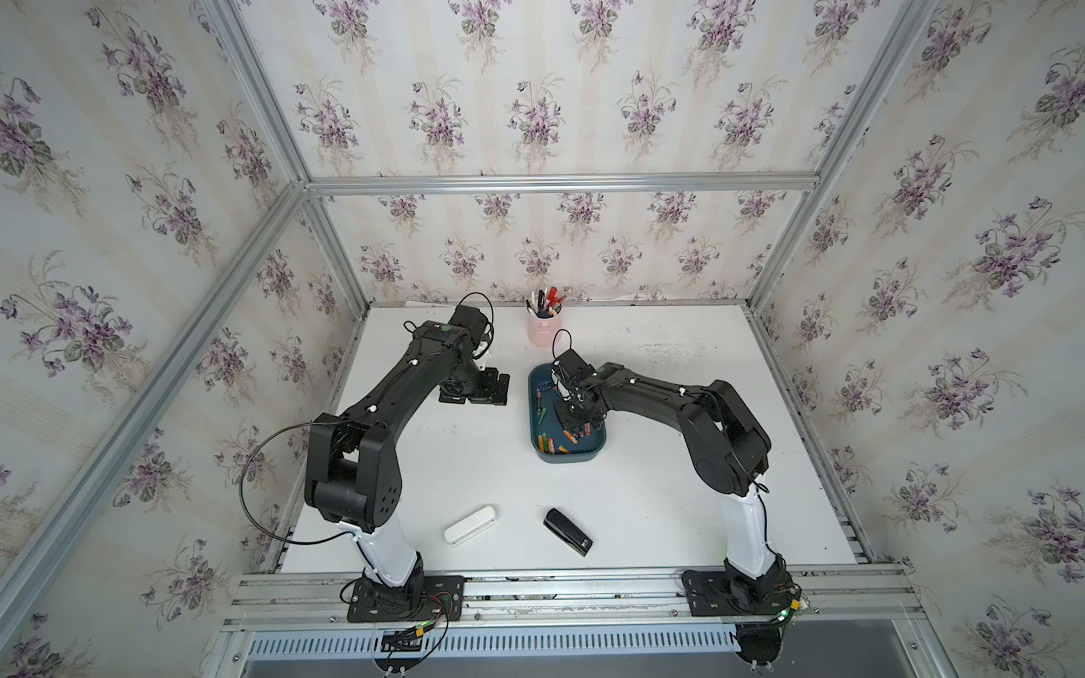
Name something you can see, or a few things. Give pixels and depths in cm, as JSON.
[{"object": "white oblong case", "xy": [468, 527], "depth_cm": 79.5}, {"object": "black stapler", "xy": [565, 530], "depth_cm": 79.0}]
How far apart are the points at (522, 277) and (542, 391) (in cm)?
36.8
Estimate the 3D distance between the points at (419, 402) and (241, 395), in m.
0.464
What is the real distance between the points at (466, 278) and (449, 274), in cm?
5.0
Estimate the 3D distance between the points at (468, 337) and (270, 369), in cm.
52.0
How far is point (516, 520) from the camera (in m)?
0.835
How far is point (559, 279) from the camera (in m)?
1.212
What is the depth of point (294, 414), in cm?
95.2
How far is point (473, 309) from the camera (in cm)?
73.3
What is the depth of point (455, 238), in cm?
110.6
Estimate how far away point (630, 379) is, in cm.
67.8
